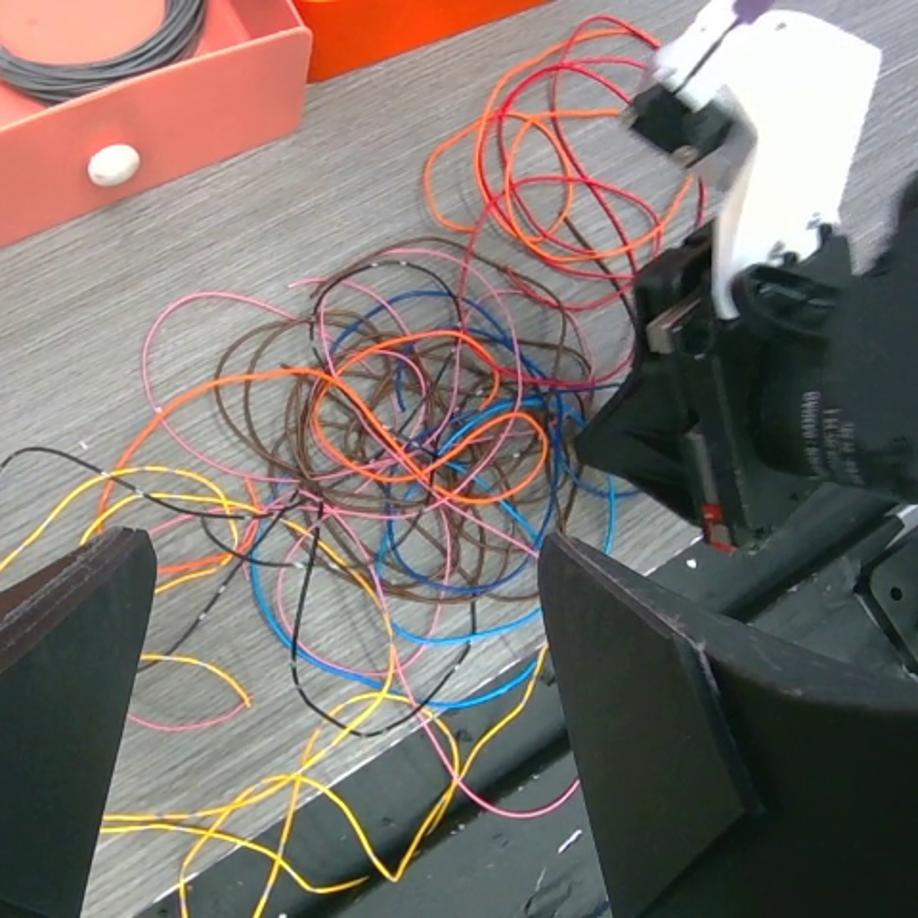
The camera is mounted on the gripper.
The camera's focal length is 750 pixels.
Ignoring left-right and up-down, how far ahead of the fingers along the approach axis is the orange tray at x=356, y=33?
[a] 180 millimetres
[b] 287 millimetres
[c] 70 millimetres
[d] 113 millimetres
b
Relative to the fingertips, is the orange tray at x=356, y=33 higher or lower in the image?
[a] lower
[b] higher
b
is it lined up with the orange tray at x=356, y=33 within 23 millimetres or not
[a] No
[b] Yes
b
